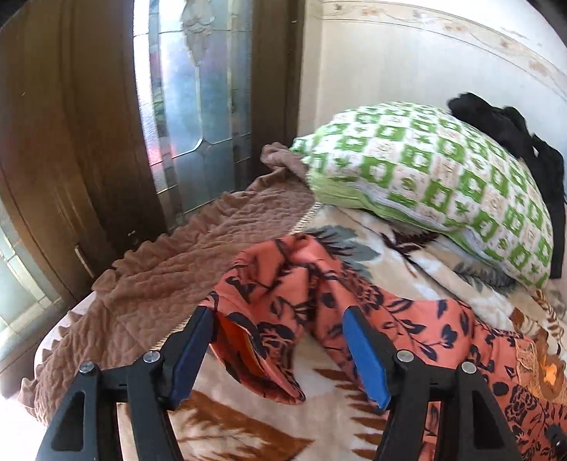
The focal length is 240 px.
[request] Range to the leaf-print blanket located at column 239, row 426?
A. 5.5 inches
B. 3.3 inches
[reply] A
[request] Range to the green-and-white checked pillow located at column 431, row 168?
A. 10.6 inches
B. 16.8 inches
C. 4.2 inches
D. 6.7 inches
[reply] A
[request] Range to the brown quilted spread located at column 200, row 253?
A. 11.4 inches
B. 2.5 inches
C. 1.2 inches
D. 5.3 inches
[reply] A
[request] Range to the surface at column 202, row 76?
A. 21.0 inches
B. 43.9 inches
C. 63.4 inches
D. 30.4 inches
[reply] A
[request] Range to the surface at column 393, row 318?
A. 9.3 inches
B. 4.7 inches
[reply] A
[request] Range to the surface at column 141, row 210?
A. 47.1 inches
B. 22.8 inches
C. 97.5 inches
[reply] B
